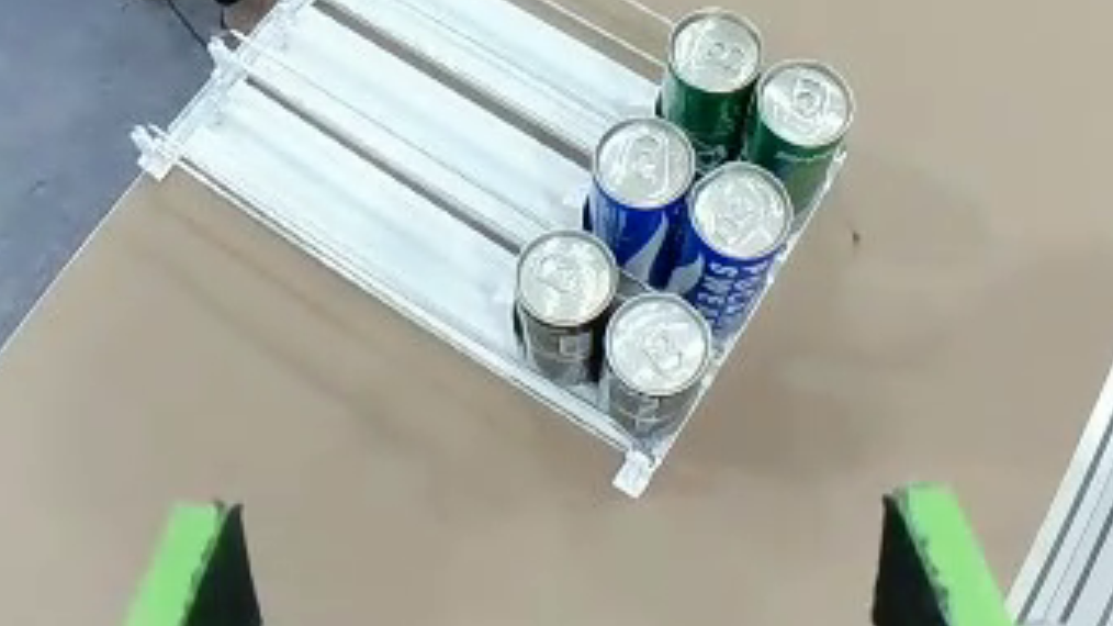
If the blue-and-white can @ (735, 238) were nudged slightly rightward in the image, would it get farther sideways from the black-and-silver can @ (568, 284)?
yes

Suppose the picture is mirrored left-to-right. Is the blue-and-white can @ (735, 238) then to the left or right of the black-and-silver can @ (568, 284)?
left

